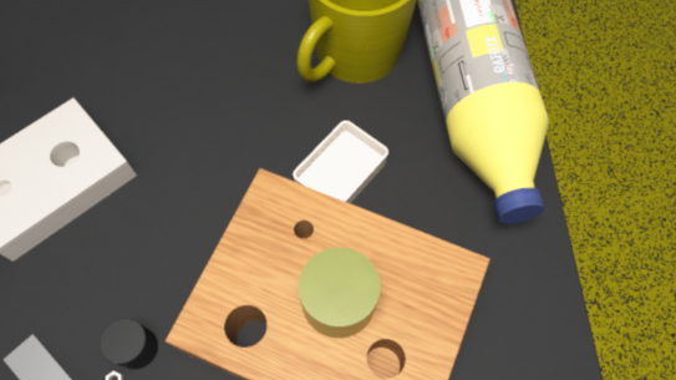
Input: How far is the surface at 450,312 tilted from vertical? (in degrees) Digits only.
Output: 90
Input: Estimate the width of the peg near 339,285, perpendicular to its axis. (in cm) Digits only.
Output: 5
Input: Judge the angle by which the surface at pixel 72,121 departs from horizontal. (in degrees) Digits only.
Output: 0
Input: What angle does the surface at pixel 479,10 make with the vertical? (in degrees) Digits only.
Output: 84
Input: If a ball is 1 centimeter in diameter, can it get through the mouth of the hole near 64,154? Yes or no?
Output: Yes.
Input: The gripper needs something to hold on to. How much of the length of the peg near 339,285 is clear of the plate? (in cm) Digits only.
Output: 3
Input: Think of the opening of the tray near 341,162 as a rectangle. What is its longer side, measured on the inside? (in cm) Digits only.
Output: 6
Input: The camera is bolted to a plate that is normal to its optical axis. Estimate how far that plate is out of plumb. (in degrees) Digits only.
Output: 64
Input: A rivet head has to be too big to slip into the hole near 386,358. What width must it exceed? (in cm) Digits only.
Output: 2
